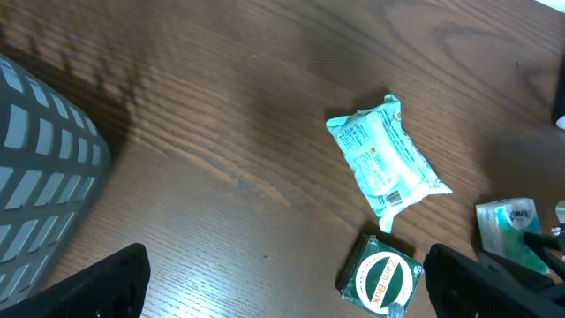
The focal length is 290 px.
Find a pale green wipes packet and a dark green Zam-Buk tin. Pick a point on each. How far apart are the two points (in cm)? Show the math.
Pale green wipes packet: pixel (397, 179), depth ≈ 27.2 cm
Dark green Zam-Buk tin: pixel (377, 282), depth ≈ 26.7 cm
Offset across the image ≈ 9.8 cm
Depth offset = 27.2 − 26.7 = 0.5 cm
Straight-line distance = √(offset across the image² + depth offset²) = √(9.8² + 0.5²) = 9.8 cm
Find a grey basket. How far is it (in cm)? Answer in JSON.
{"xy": [56, 162], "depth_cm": 17.9}
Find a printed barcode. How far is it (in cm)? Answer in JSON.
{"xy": [395, 199], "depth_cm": 27.2}
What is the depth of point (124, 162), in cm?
28.4
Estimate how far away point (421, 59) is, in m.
0.332
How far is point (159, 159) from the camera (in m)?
0.288
